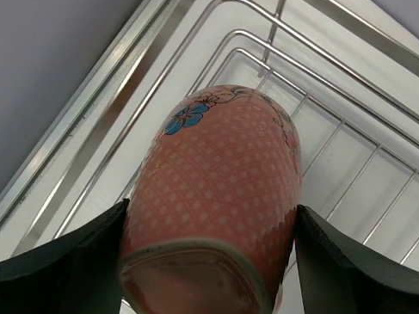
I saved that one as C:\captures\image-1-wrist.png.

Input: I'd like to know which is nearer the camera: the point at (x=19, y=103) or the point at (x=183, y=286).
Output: the point at (x=183, y=286)
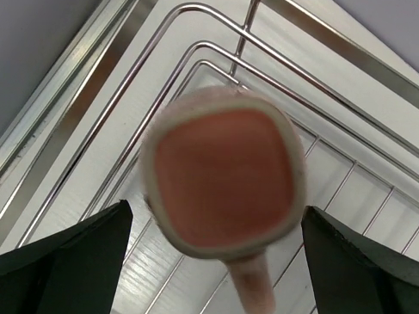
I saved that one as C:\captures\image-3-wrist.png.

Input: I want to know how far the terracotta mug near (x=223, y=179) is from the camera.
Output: 10.5 cm
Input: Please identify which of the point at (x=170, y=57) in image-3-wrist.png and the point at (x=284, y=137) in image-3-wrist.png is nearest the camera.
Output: the point at (x=284, y=137) in image-3-wrist.png
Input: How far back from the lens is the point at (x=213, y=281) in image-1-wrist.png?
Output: 11.1 cm
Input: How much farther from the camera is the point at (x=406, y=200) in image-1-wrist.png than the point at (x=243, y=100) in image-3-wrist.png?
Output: 13.4 cm
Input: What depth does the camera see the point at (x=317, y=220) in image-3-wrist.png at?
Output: 12.3 cm
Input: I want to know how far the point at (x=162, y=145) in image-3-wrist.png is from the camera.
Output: 10.6 cm
